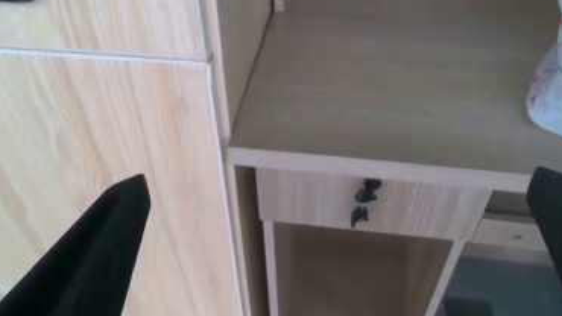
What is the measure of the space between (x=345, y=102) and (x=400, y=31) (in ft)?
0.633

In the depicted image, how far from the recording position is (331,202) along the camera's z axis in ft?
2.116

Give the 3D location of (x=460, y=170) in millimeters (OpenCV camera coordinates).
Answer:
(206, 16, 569)

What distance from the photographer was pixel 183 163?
24.25 inches

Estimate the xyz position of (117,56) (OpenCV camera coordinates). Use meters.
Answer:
(-0.168, -0.102, 0.529)

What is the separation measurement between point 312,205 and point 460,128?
0.690 feet

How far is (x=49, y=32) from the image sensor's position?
1.697 ft

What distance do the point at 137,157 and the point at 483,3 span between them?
0.599 m

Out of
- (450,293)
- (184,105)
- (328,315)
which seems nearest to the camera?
(184,105)

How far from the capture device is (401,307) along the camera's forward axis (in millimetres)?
1049

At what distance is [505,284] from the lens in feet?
3.913

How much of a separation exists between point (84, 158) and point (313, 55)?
1.119ft

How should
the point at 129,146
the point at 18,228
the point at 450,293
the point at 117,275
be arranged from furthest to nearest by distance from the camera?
the point at 450,293, the point at 18,228, the point at 129,146, the point at 117,275

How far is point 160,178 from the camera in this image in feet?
2.093

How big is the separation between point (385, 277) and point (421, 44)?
56.1 cm

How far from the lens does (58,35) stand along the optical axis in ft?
1.702

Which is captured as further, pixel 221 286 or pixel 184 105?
pixel 221 286

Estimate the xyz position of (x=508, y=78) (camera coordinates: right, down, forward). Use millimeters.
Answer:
(309, -107, 688)

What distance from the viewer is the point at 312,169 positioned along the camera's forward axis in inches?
23.29

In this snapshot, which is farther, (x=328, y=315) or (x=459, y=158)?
(x=328, y=315)

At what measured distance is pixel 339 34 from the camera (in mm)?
765

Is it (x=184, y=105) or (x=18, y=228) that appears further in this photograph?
(x=18, y=228)

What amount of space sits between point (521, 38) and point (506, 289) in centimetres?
68.4
